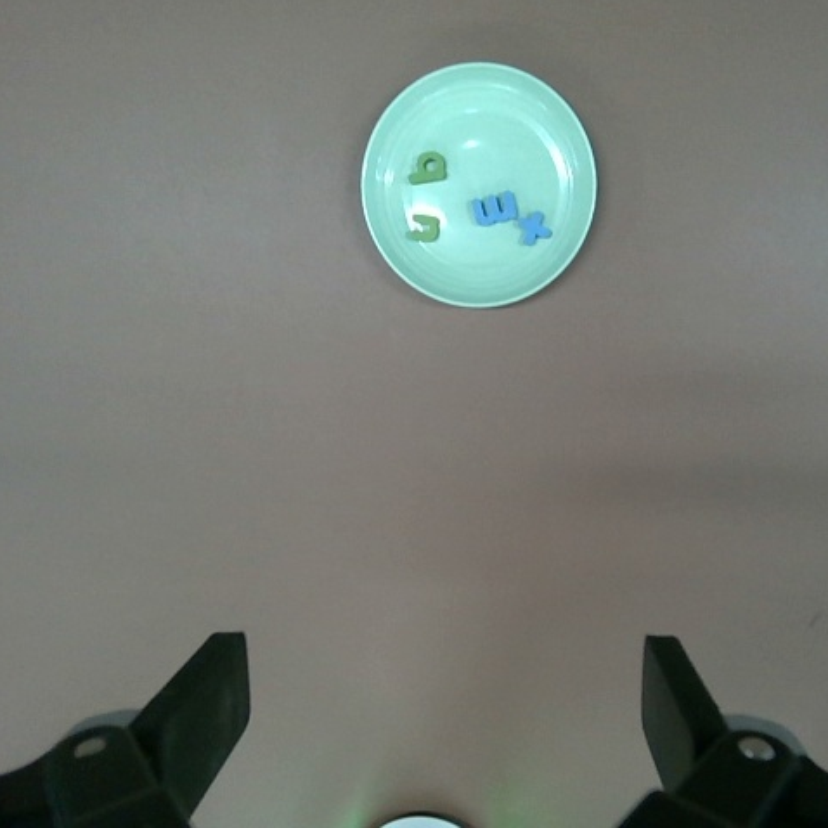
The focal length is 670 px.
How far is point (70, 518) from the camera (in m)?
0.658
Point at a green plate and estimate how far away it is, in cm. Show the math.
Location: (478, 134)
Edges: (478, 63), (478, 307)
Size in pixels = 307 - 63 = 244 px
Real size ~ 20.0 cm
Depth = focal length * real size / size in pixels = 670 * 20.0 / 244 = 54.9 cm
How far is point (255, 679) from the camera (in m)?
0.687
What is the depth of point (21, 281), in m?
0.615
